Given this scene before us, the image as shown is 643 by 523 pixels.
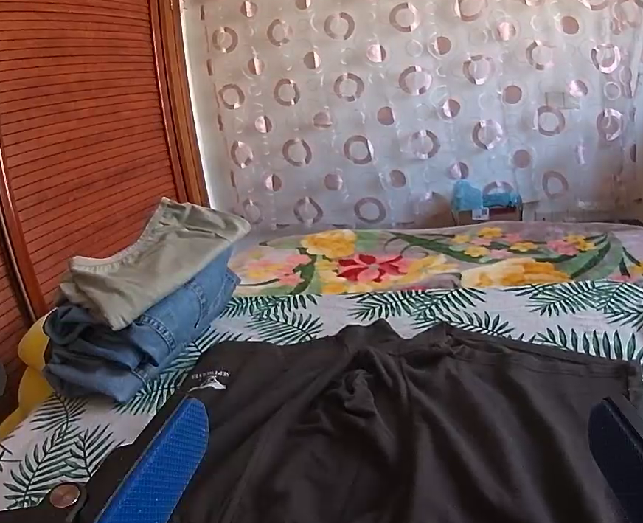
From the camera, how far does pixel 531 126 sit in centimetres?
191.8

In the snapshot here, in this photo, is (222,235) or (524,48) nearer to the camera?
(222,235)

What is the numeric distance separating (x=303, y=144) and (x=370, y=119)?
0.36m

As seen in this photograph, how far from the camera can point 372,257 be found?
1278 mm

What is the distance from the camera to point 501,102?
1.94 metres

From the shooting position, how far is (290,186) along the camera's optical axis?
2375 mm

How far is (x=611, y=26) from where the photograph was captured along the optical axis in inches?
64.32

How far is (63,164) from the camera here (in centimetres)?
100.7

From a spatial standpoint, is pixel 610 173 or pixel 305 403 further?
pixel 610 173

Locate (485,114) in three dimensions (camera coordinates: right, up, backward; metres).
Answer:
(0.726, 0.676, -1.981)

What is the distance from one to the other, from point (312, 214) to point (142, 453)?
230.8 cm

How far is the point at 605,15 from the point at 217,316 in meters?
2.14

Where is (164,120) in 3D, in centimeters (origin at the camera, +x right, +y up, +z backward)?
(-51.5, 44.7, -141.3)

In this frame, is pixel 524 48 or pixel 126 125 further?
pixel 524 48

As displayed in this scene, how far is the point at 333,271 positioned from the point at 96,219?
640mm

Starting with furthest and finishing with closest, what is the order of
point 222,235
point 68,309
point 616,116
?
point 616,116
point 222,235
point 68,309

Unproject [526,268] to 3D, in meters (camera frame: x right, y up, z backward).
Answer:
(0.485, -0.016, -1.053)

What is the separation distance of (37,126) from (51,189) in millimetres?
151

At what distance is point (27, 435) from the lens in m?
0.30

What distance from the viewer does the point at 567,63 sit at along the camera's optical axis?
1.76 metres

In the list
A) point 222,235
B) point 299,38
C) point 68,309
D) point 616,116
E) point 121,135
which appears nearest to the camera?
point 68,309

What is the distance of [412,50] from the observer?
78.59 inches

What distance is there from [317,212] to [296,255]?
1.02 meters
